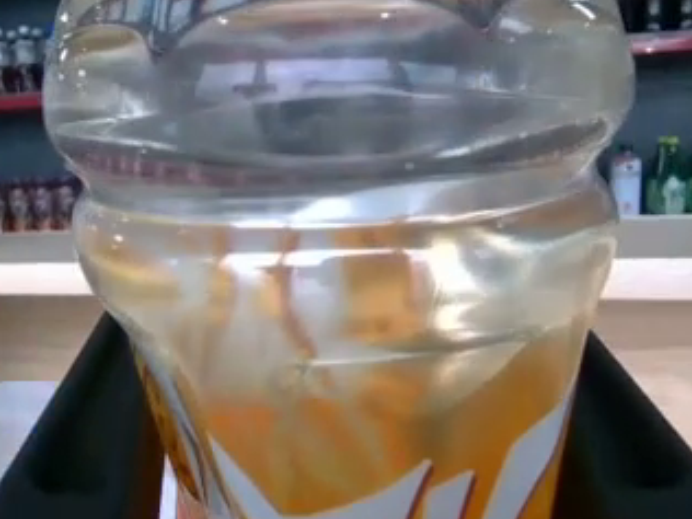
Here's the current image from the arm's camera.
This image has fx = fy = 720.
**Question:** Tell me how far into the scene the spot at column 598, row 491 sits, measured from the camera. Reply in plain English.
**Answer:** I'd say 7.9 centimetres.

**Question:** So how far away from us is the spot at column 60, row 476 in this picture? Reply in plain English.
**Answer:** Its depth is about 7.8 centimetres.

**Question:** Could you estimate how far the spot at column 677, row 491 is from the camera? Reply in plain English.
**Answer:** Somewhere near 7.8 centimetres.

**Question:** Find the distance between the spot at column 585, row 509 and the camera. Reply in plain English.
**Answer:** Estimated at 8.1 centimetres.

